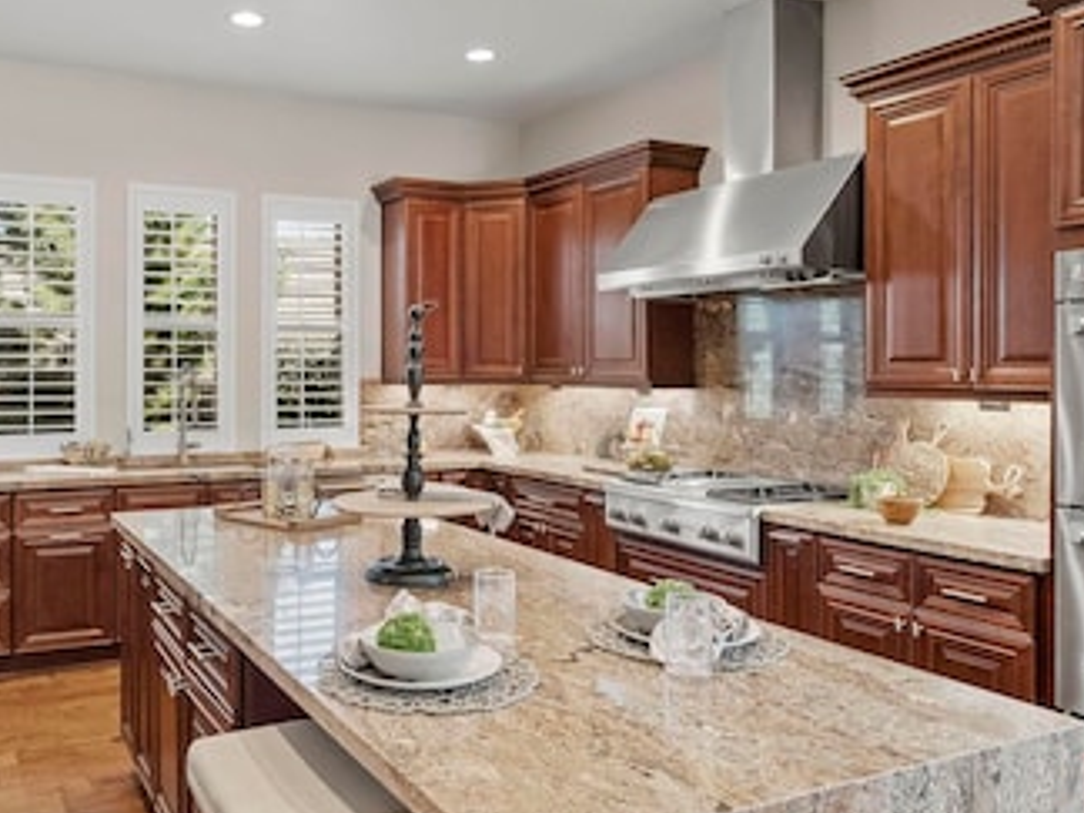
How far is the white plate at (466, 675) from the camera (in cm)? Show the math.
Edges: (335, 663), (503, 670)
True span ≈ 27.3 cm
Span in the image = √((503 − 335)² + (670 − 663)²) = 168 px
Focal length ≈ 1050 px
Depth = focal length × true span ÷ span in the image = 1050 × 27.3 ÷ 168 = 170.6 cm
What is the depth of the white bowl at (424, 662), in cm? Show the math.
Edges: (358, 642), (472, 655)
True span ≈ 18.0 cm
Span in the image = √((472 − 358)² + (655 − 642)²) = 115 px
Depth = focal length × true span ÷ span in the image = 1050 × 18.0 ÷ 115 = 164.3 cm
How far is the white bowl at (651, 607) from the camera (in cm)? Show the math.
Edges: (624, 632), (683, 582)
True span ≈ 14.4 cm
Span in the image = √((683 − 624)² + (632 − 582)²) = 77 px
Depth = focal length × true span ÷ span in the image = 1050 × 14.4 ÷ 77 = 196.4 cm
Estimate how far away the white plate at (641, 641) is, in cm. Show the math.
Edges: (613, 643), (762, 641)
True span ≈ 27.3 cm
Span in the image = √((762 − 613)² + (643 − 641)²) = 149 px
Depth = focal length × true span ÷ span in the image = 1050 × 27.3 ÷ 149 = 192.4 cm
